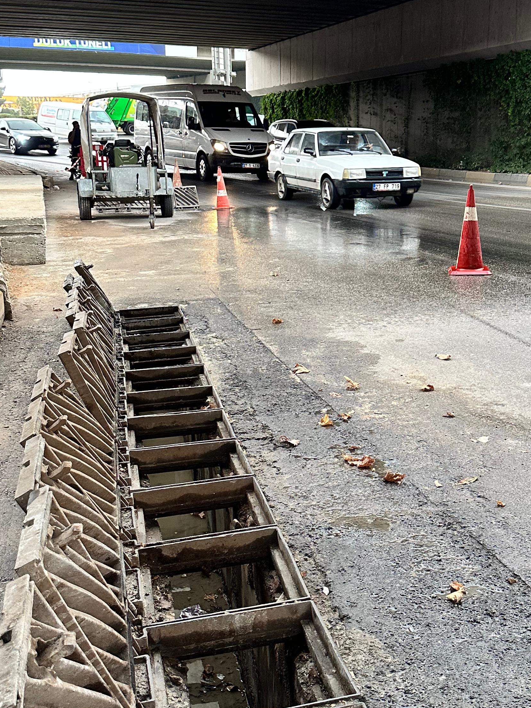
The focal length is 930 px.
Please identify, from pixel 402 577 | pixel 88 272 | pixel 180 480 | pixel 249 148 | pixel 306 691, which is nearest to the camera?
pixel 306 691

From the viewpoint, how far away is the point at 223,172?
95.5 feet

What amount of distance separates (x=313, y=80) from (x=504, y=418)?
39.4 m

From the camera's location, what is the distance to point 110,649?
277 cm

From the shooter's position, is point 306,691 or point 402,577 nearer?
point 306,691

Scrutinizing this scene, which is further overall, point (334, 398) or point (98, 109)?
point (98, 109)

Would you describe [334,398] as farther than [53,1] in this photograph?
No

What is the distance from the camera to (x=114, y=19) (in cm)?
3911

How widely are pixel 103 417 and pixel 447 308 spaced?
4.72 meters

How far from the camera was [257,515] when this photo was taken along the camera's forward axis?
3922 millimetres

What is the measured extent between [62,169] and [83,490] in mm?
33657

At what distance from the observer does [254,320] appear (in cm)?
838

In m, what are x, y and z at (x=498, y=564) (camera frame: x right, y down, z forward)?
(0.92, 0.83, 3.63)

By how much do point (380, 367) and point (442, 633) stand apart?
360 centimetres

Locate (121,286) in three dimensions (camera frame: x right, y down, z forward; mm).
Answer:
(-1574, -749, 10271)

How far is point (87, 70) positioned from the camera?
69285 mm

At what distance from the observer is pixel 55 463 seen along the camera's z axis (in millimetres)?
3467

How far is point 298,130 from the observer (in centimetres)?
2092

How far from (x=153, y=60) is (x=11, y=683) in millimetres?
68978

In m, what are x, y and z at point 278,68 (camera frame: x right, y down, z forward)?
(0.66, -14.62, 47.19)

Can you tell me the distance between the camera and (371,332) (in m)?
7.79

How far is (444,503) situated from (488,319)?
4.27 meters

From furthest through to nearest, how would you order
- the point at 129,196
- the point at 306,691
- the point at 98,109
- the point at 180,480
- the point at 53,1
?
the point at 98,109, the point at 53,1, the point at 129,196, the point at 180,480, the point at 306,691
